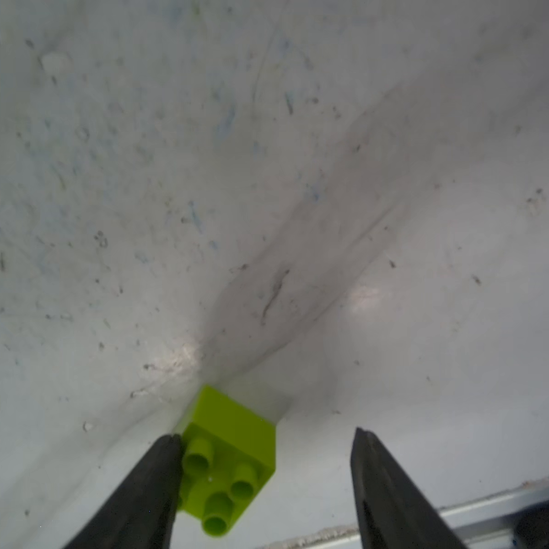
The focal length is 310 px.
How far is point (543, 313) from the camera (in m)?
0.099
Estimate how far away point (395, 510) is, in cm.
6.8
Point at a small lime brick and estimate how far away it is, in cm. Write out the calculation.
Location: (228, 439)
Edges: (182, 442), (259, 491)
Size in the image = √((259 − 182)² + (491 − 442)²) = 91 px
Real size ≈ 2.6 cm
Distance from the camera = focal length × real size ÷ size in the image = 310 × 2.6 ÷ 91 = 8.9 cm
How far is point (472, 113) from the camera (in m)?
0.086
